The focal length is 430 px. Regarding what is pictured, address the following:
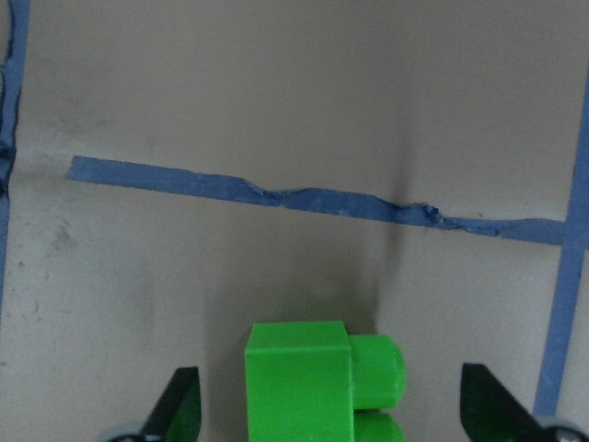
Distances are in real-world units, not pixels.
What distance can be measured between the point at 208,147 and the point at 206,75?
29 millimetres

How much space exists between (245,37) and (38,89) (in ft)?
0.291

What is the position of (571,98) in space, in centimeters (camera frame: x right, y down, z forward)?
(11.4, -5.1, 17.6)

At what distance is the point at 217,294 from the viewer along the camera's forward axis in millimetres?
182

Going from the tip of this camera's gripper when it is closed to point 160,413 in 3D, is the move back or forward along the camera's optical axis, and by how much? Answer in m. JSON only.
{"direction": "back", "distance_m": 0.044}

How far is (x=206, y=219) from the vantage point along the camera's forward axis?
7.09 inches

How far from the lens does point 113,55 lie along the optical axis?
176 millimetres

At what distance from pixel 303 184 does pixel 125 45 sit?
0.093m

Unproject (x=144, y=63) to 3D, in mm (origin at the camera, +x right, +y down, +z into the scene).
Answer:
(-62, -65, 176)

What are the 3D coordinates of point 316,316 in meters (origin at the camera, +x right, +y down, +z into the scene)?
(0.008, 0.041, 0.183)

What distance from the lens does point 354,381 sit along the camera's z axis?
0.154m

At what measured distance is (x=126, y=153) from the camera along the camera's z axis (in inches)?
7.03

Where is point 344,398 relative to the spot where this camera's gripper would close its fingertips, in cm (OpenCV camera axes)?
(0.5, 0.4, -1.1)

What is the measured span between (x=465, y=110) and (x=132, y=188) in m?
0.142

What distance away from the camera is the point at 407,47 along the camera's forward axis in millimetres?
175

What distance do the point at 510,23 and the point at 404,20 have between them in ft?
0.143

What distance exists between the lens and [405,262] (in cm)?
18.1

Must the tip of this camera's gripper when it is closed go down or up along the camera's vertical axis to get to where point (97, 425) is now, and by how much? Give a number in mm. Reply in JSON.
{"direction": "down", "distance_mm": 32}

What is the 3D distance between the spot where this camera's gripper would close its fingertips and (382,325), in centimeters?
3.6

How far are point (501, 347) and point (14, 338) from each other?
0.687 feet

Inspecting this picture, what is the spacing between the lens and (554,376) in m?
0.184

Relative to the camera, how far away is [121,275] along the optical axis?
0.182 meters
